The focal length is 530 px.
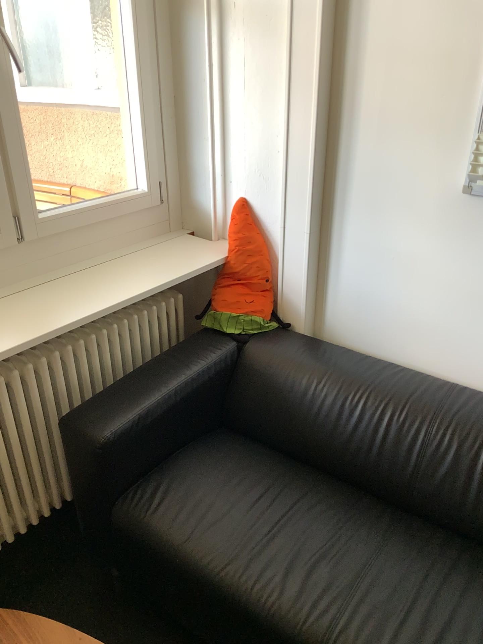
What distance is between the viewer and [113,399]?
1.85m

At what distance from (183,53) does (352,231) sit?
2.98 feet

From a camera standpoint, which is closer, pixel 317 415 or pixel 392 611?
pixel 392 611

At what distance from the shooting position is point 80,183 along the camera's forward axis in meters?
2.66

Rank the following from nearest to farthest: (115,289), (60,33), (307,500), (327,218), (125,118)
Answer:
(307,500), (115,289), (327,218), (125,118), (60,33)

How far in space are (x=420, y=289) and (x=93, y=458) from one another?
1161 millimetres

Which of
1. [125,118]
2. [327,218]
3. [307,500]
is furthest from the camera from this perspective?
[125,118]

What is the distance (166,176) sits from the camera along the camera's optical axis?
2.19 meters

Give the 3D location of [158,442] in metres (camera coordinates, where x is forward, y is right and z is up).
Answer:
(1.74, -0.27, -0.42)

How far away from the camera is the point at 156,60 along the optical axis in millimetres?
2002

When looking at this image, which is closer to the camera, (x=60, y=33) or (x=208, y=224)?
(x=208, y=224)

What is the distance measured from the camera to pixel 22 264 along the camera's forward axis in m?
1.75

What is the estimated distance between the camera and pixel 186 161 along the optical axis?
84.6 inches

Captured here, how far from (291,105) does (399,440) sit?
3.56 ft

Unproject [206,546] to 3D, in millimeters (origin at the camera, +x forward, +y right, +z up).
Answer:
(1405, -90, -609)

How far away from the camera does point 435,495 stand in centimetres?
152

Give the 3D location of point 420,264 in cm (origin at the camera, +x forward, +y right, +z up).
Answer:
(168, 57, 16)

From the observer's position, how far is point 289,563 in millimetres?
1353

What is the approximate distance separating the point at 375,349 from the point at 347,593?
2.83ft

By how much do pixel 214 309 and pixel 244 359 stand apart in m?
0.23

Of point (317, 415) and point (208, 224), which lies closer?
point (317, 415)

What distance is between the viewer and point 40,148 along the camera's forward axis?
2.81 meters

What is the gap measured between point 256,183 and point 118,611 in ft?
4.96
